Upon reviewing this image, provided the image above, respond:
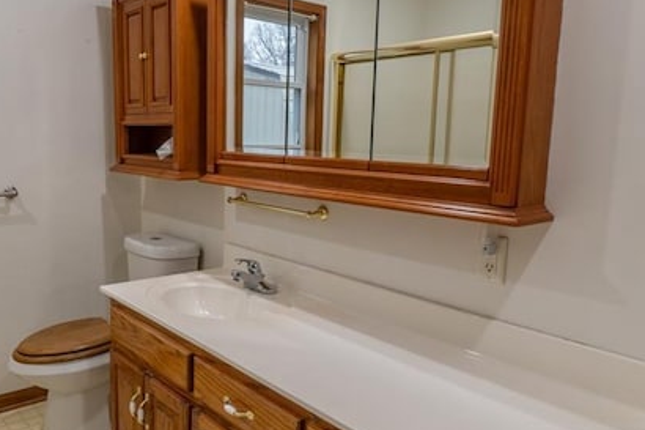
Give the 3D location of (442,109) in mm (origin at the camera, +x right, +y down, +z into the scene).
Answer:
(295, -262, 1408)

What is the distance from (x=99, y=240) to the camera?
9.15 ft

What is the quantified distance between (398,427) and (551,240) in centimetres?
57

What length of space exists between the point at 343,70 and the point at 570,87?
62 centimetres

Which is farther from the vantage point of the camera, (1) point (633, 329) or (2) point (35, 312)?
(2) point (35, 312)

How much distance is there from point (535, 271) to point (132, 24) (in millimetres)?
1904

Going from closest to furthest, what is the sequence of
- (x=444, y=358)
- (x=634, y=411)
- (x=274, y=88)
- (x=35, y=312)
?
(x=634, y=411)
(x=444, y=358)
(x=274, y=88)
(x=35, y=312)

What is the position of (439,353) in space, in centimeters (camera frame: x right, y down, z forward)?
(30, 36, 146)

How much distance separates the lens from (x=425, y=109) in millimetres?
1453

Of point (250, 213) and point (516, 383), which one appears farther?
point (250, 213)

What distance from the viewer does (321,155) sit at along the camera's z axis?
5.50ft

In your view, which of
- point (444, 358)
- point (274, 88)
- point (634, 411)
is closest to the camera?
point (634, 411)

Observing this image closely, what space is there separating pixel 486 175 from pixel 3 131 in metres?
2.18

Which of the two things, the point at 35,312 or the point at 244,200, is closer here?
the point at 244,200

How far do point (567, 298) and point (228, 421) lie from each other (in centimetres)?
87

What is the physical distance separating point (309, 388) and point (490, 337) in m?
0.50

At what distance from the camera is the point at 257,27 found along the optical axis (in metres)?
1.86

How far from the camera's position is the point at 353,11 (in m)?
1.60

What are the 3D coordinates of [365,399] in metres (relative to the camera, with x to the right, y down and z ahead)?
(0.09, 0.40, 1.21)

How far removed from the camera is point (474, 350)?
4.78 feet

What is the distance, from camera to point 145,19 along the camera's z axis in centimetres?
224

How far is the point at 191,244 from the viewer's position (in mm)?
2411

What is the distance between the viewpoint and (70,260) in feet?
8.85
